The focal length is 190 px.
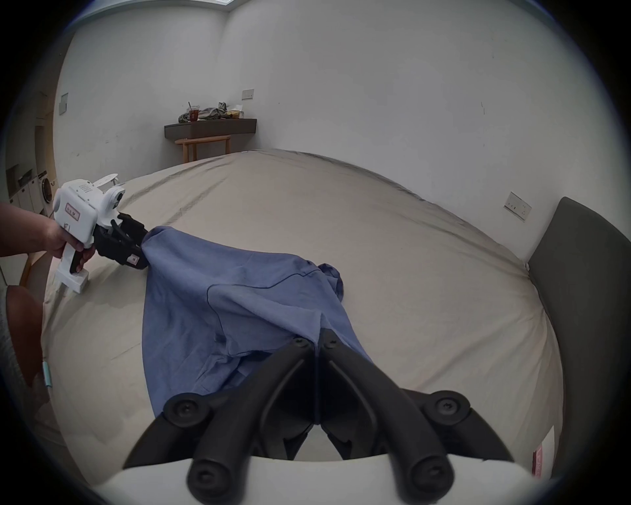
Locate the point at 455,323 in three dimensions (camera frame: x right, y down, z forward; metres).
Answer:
(0.273, 0.137, 0.279)

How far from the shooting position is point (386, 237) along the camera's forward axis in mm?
482

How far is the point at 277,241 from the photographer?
38.8 cm

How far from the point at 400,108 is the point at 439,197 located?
0.549m

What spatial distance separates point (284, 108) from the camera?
114.2 cm

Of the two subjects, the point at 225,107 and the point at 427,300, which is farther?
the point at 225,107

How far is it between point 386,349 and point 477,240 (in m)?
0.768

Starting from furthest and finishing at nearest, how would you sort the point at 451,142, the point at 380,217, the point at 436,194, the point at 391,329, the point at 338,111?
the point at 338,111 → the point at 436,194 → the point at 451,142 → the point at 380,217 → the point at 391,329

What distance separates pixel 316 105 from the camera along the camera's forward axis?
101.5cm

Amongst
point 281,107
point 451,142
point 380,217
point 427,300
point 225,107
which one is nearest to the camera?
point 427,300

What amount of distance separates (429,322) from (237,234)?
16.53 inches

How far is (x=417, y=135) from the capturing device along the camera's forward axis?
2.580ft

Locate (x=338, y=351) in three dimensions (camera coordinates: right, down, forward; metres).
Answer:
(0.012, 0.048, 0.082)

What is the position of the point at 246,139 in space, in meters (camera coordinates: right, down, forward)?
(-0.638, -1.062, 1.486)

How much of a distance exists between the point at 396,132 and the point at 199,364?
3.962ft

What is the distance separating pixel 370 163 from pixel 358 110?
13.43 inches

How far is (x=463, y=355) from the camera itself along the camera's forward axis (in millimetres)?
223

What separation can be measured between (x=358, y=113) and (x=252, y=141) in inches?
39.66

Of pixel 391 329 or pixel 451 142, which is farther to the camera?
pixel 451 142

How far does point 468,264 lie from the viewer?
45.5 cm

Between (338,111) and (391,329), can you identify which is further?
(338,111)

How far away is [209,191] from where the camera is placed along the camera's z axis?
540mm

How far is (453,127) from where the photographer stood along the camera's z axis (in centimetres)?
64.9
